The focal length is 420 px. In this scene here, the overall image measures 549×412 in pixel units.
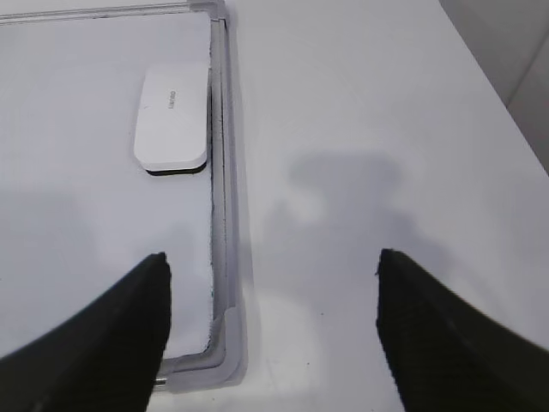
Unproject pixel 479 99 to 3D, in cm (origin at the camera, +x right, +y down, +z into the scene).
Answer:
(20.7, -9.2, 43.3)

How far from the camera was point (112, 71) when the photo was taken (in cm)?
45.9

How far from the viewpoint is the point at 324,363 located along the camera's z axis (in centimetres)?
28.6

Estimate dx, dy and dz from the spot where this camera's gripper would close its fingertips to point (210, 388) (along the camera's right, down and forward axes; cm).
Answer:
(-4.2, 10.3, 15.4)

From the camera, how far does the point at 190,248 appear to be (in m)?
0.326

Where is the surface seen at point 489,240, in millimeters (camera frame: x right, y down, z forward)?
(170, 40, 339)

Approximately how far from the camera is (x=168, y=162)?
0.348 m

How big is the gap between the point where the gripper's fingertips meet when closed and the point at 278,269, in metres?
0.208

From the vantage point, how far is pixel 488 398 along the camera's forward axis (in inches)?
2.51

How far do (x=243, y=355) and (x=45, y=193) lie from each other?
0.720ft

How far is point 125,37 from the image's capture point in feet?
1.630

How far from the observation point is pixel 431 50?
48.2cm

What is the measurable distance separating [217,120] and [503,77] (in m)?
0.474

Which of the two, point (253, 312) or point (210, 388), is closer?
point (210, 388)

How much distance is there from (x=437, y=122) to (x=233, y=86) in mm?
212

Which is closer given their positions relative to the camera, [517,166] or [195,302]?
[195,302]

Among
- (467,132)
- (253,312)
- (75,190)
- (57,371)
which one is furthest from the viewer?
(467,132)

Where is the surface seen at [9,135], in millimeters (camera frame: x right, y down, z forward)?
(-253, -52, 403)

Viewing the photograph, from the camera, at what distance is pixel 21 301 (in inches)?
11.95

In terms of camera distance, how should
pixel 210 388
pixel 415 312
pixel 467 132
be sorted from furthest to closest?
pixel 467 132, pixel 210 388, pixel 415 312

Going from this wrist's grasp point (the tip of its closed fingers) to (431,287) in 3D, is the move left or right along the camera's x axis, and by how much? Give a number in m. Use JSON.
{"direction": "right", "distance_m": 0.036}

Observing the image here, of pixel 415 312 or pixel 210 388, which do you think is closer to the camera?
pixel 415 312

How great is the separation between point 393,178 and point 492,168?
0.091 meters

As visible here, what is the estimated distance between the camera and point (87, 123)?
16.25 inches

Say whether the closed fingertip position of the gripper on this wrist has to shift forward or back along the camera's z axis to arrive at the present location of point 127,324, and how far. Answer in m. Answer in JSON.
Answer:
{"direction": "back", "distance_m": 0.032}

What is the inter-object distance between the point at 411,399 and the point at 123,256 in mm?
272

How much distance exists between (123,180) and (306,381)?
0.223 meters
